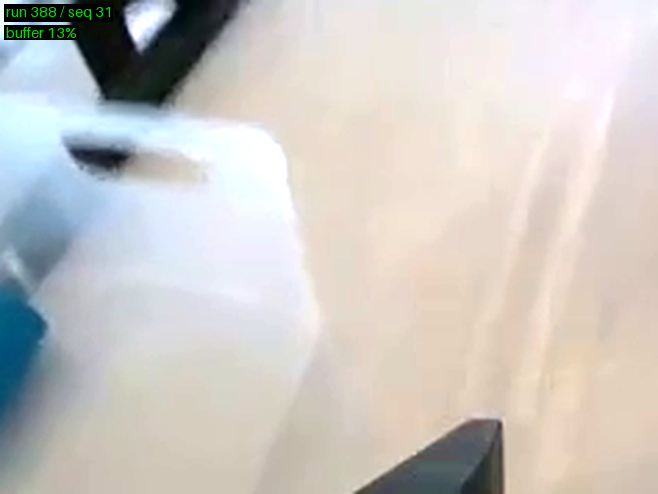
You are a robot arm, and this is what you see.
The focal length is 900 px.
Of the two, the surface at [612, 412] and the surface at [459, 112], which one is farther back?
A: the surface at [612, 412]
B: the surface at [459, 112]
B
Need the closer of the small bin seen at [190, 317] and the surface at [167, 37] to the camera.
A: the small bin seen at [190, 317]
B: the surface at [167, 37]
A
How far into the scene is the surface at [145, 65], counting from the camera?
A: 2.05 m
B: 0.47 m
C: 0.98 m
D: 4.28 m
B
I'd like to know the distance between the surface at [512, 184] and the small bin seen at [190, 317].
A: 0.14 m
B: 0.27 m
A
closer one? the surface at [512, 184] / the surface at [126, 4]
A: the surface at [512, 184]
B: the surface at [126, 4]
A
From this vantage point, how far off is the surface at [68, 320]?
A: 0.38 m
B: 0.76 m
A
